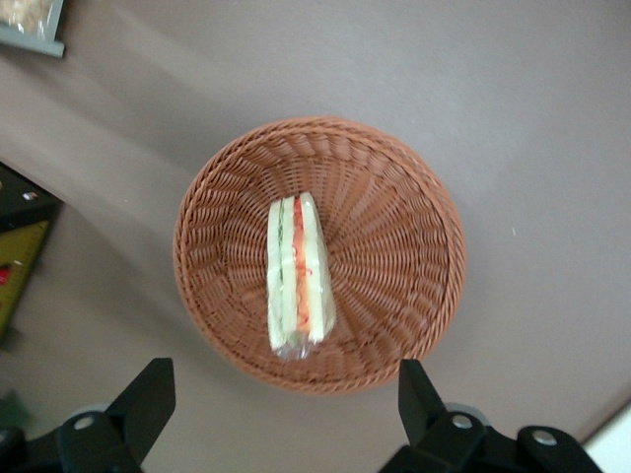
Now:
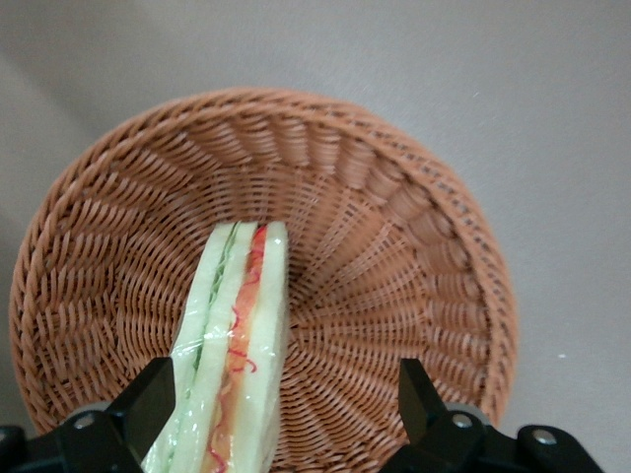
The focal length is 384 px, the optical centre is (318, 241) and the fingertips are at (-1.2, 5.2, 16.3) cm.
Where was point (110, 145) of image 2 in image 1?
[205, 175]
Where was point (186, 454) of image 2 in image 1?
[288, 318]
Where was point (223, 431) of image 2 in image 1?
[303, 304]
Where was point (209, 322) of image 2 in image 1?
[282, 255]
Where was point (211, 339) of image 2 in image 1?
[285, 263]
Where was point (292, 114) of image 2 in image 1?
[296, 131]
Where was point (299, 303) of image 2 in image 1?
[331, 237]
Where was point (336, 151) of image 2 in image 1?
[327, 142]
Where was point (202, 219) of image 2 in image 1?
[262, 202]
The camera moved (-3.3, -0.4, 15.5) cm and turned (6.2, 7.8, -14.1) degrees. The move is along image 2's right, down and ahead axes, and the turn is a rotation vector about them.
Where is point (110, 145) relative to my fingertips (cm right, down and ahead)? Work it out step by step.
Match in image 1: (205, 175)
Lens distortion: small
Without the rotation = (205, 175) rotated by (-6.2, -7.8, 14.1) degrees = (164, 182)
Disparity in x = 164 − 110 = 54 px
Pixels from centre = 164 − 318 = -154 px
Depth = (focal length × move right − pixels from centre × move ahead) ÷ disparity = (384 × (-3.3) − (-154) × 15.5) ÷ 54 = (-1267.2 − (-2387)) ÷ 54 = 1119.8 ÷ 54 = 20.7 cm
Right of the camera = (x − centre x) × depth ÷ focal length = (110 − 318) × 20.7 ÷ 384 = -11.2 cm
Down from the camera = (y − centre y) × depth ÷ focal length = (145 − 241) × 20.7 ÷ 384 = -5.2 cm
Offset = (right, down, depth) − fingertips = (-11.2, -5.2, 20.7) − (-1.2, 5.2, 16.3) = (-10.0, -10.4, 4.4) cm
Is that point where the fingertips would close? no
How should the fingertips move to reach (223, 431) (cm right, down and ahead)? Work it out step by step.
Match in image 1: (303, 304)
Lens distortion: small
Without the rotation = (303, 304) rotated by (-6.2, -7.8, 14.1) degrees = (229, 336)
Disparity in y = 336 − 431 = -95 px
Pixels from centre = 336 − 241 = 95 px
Depth = (focal length × move down − pixels from centre × move ahead) ÷ disparity = (384 × (-0.4) − 95 × 15.5) ÷ (-95) = (-153.6 − 1472.5) ÷ (-95) = -1626.1 ÷ (-95) = 17.1 cm
Right of the camera ≈ -4.3 cm
Down from the camera ≈ 8.6 cm
Offset = (right, down, depth) − fingertips = (-4.3, 8.6, 17.1) − (-1.2, 5.2, 16.3) = (-3.1, 3.4, 0.8) cm
Is that point where the fingertips would close? no
